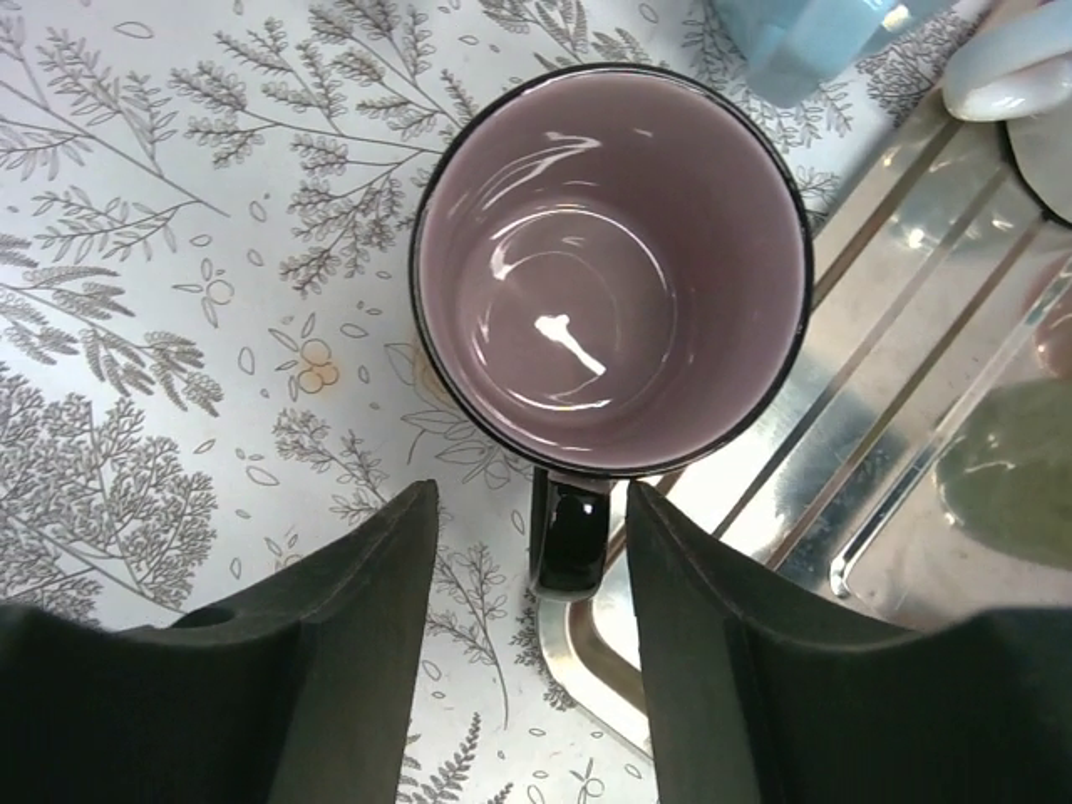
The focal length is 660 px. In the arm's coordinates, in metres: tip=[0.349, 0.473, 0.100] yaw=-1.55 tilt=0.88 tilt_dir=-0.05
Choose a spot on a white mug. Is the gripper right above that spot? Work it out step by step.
White mug: at (1010, 74)
Spot straight below the gripper: (515, 465)
Error right in the image ≈ 0.149 m
Error up in the image ≈ 0.121 m
Image right, in the arm's axes = (cos(yaw), sin(yaw)) = (cos(-1.55), sin(-1.55)) = (0.021, -1.000)
Image up, in the arm's axes = (-sin(yaw), cos(yaw)) = (1.000, 0.021)
Move = error right × image right + error up × image up = 0.149 × (0.021, -1.000) + 0.121 × (1.000, 0.021) = (0.124, -0.146) m
Target = tip + move = (0.349, 0.473) + (0.124, -0.146) = (0.473, 0.327) m
Length of the move = √(0.124² + (-0.146)²) = 0.192 m
Lined up (within 0.02 m)? 0.192 ≥ 0.02, so no
